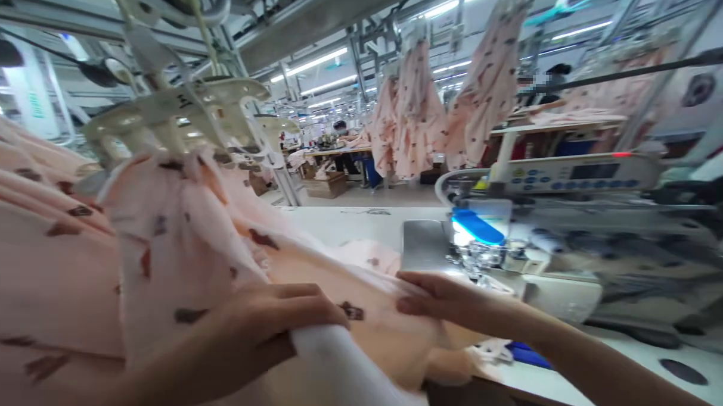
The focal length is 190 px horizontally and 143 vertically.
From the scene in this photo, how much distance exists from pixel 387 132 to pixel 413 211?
134.1 centimetres

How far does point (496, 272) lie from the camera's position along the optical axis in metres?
0.33

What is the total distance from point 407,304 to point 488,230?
0.15 meters

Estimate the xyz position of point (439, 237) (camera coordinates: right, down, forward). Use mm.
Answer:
(147, 92, 414)

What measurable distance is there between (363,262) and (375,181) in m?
2.28

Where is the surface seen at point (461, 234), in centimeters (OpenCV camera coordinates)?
(13.8, 5.9, 30.7)

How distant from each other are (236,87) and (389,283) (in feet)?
1.24

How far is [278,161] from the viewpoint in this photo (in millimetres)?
317

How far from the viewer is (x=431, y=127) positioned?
1474 millimetres

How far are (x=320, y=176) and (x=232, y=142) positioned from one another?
240.3cm

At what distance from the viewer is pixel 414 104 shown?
132.2cm

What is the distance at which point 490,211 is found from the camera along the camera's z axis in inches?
11.58

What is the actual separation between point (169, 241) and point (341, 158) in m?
3.11

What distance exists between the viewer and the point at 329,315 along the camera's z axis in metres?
0.12

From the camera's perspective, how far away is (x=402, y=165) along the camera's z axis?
1.82 meters

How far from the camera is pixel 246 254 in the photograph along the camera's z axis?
170 mm

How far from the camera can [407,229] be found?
17.42 inches

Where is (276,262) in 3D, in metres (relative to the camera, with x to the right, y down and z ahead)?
(-0.101, 0.095, 0.206)
